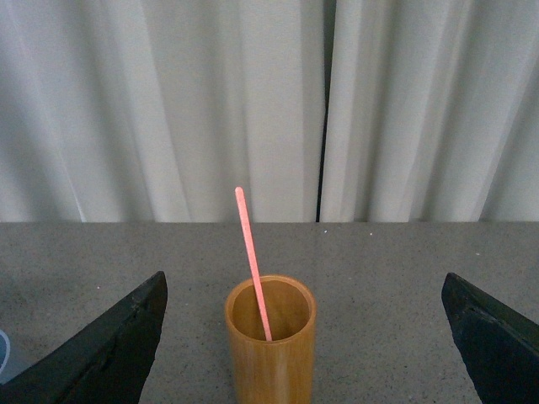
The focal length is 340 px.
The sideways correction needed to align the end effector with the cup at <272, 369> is 0.6 centimetres left.
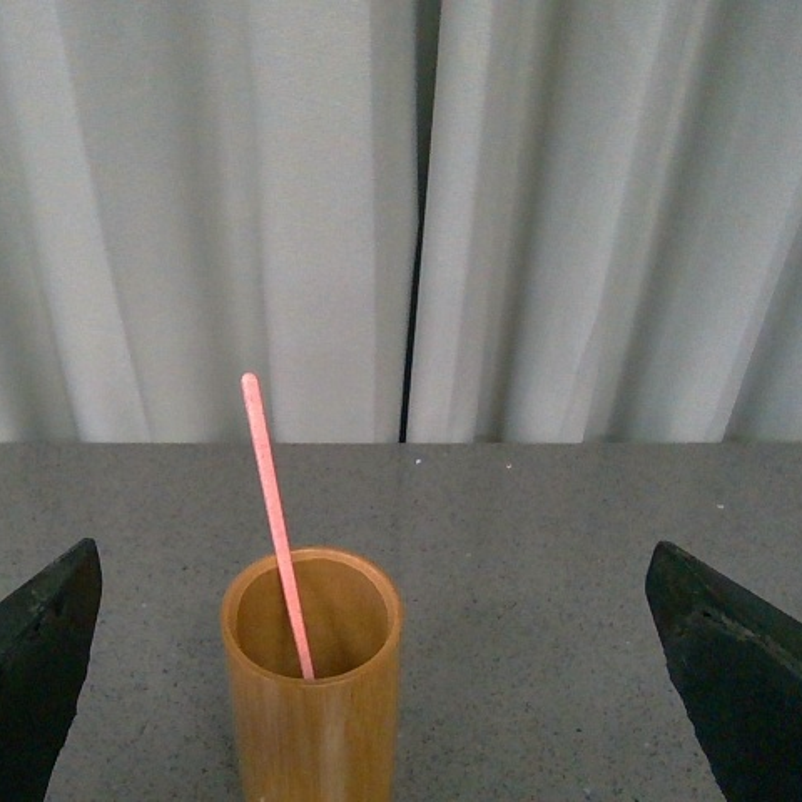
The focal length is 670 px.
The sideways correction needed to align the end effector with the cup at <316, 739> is 0.4 centimetres left.
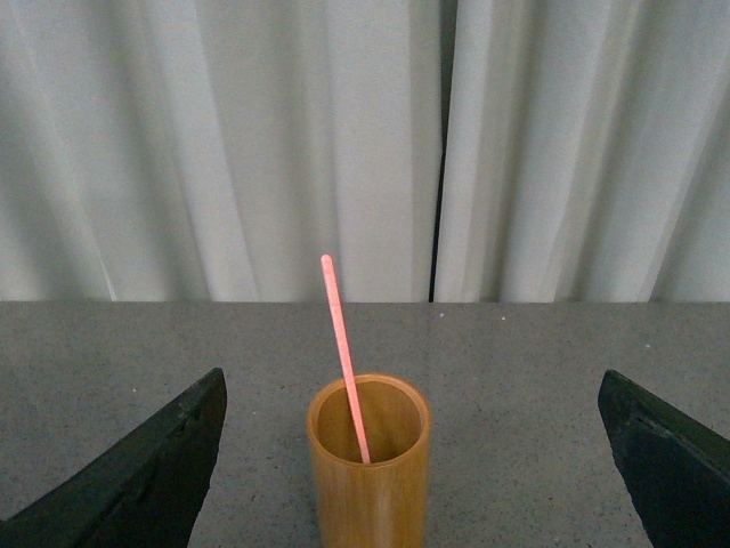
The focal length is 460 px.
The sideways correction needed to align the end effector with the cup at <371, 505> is 0.5 centimetres left.
